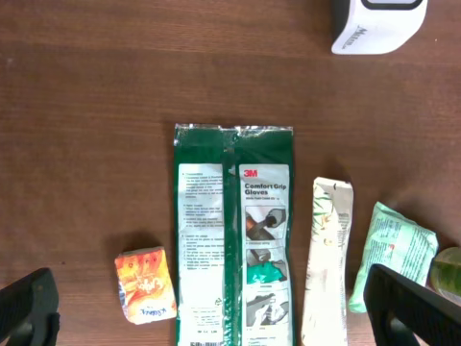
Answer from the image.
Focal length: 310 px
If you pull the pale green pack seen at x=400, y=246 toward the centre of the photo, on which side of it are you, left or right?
left
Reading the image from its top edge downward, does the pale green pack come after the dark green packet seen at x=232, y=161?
yes
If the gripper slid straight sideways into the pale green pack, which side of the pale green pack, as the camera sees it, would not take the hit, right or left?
right
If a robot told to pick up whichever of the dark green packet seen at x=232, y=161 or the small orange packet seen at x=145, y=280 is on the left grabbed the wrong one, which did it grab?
the dark green packet
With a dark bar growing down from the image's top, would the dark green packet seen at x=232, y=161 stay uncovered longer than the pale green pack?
no
